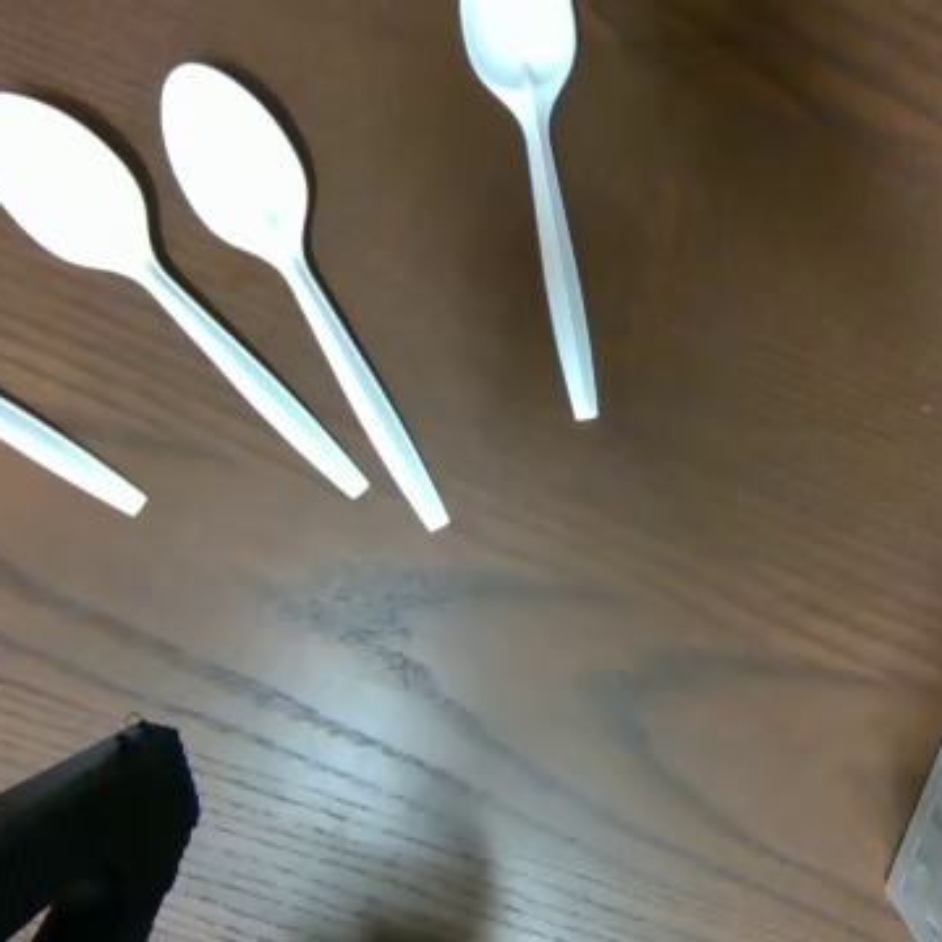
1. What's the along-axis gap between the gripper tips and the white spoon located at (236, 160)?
Around 22.2 centimetres to go.
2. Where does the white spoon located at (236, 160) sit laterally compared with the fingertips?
11.1 centimetres left or so.
